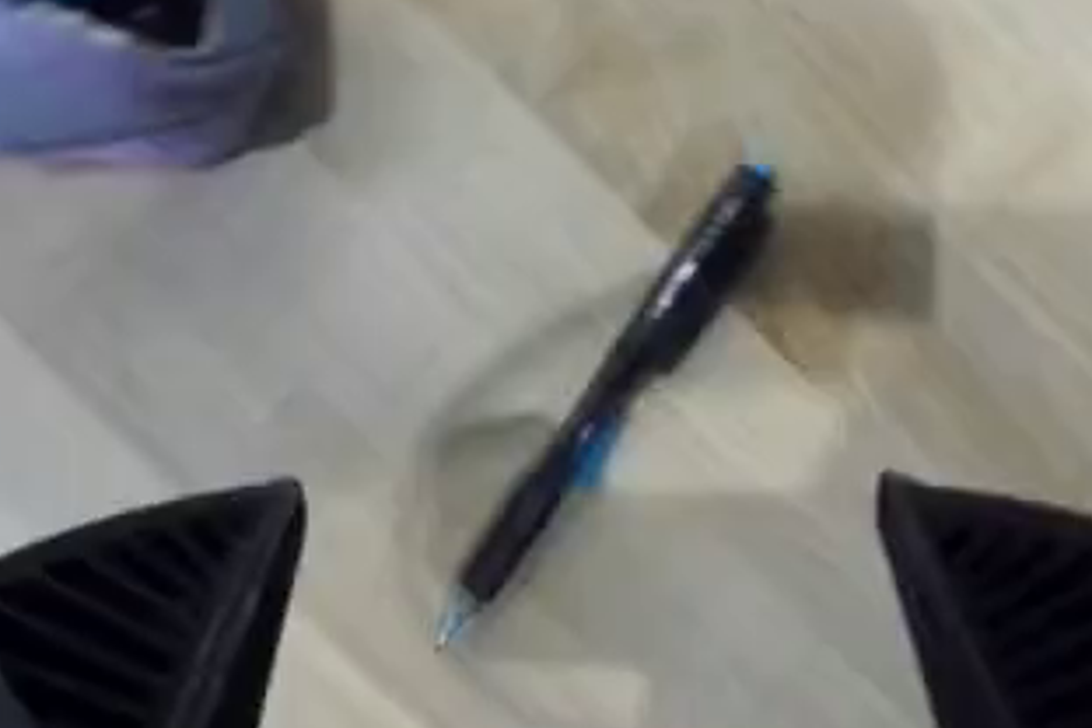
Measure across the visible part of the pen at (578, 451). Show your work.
Physical size ≈ 14.7 cm
Edges: (443, 646), (771, 175)
Size in pixels = √((771 − 443)² + (646 − 175)²) = 574 px
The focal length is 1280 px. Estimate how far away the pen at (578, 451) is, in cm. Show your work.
Depth = focal length × physical size ÷ size in pixels = 1280 × 14.7 ÷ 574 = 32.8 cm
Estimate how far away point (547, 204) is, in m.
0.318
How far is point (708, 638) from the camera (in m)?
0.329
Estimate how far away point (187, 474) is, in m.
0.340
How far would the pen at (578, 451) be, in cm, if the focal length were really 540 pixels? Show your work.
Depth = focal length × physical size ÷ size in pixels = 540 × 14.7 ÷ 574 = 13.8 cm
